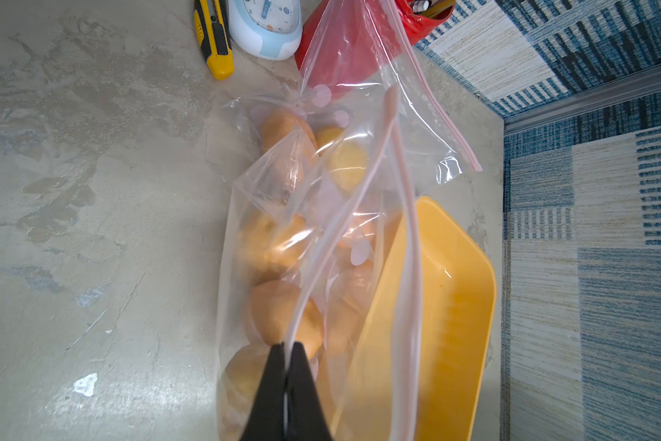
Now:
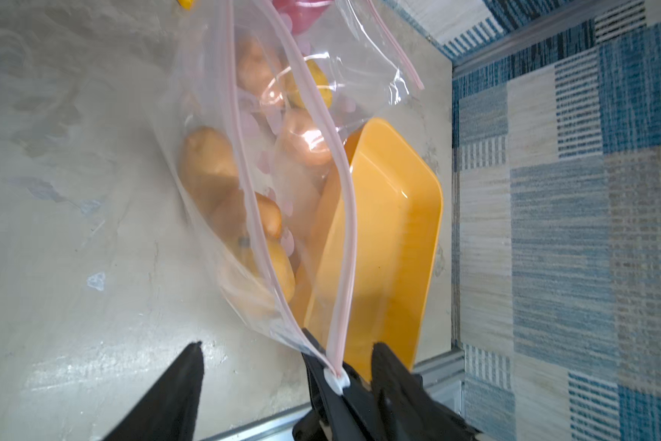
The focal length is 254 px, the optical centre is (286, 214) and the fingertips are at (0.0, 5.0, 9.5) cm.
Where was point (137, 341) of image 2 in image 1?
out of view
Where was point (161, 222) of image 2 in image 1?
[166, 312]
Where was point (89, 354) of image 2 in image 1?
out of view
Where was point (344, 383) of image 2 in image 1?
out of view
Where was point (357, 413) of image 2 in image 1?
out of view
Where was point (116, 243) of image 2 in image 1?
[113, 338]
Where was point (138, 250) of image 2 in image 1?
[137, 346]
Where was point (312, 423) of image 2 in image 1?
out of view
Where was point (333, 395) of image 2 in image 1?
out of view
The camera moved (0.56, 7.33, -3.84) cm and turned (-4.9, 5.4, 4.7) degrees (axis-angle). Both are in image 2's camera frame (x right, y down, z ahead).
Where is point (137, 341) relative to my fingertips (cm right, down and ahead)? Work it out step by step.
Match in image 1: out of view, so can't triangulate
Estimated depth ≈ 27.1 cm
Right of the camera ≈ -15.9 cm
Down from the camera ≈ 12.7 cm
From the fingertips = (right, down, depth) - fingertips = (-15.9, 12.7, 27.1) - (0.0, 5.0, 9.5) = (-15.9, 7.7, 17.6) cm
Would closing now pinch that exact spot? no
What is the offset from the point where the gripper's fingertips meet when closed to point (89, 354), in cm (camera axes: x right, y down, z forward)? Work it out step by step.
Match in image 1: out of view, so can't triangulate
Estimated depth ≈ 24.9 cm
Right of the camera ≈ -19.3 cm
Down from the camera ≈ 12.9 cm
From the fingertips = (right, down, depth) - fingertips = (-19.3, 12.9, 24.9) - (0.0, 5.0, 9.5) = (-19.3, 7.9, 15.4) cm
Would closing now pinch that exact spot? no
